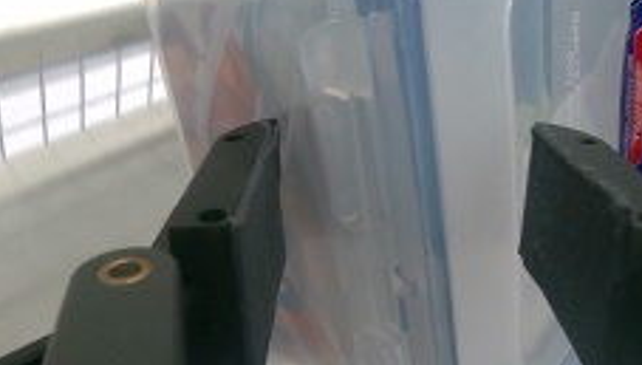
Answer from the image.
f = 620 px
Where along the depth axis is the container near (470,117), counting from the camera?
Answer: 115 mm.
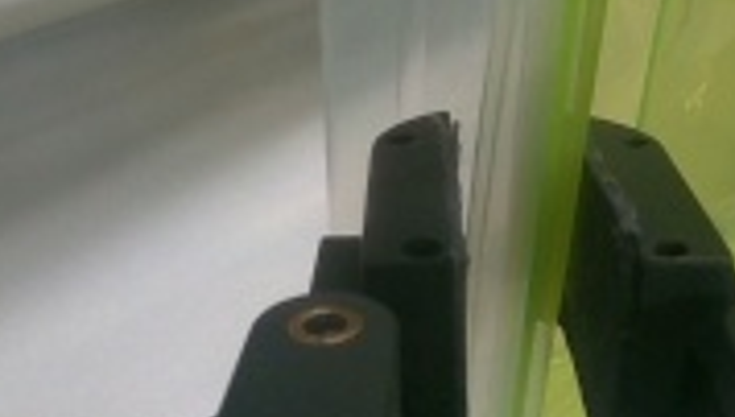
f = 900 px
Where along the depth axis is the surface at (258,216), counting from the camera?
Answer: 228 mm.
